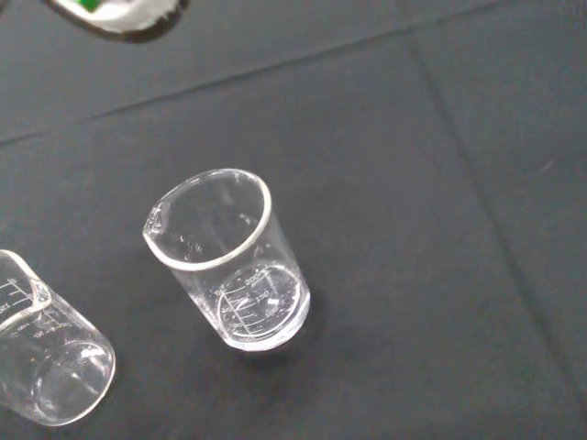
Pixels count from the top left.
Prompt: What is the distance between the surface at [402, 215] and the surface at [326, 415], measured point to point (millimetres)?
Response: About 142mm.

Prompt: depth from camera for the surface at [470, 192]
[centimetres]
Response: About 37.6cm.

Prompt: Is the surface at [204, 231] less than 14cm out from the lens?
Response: No.

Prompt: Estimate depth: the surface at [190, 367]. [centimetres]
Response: About 34.5cm.

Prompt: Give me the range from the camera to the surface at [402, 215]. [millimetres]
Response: About 378mm.

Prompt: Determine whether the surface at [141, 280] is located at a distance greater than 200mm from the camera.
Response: Yes.

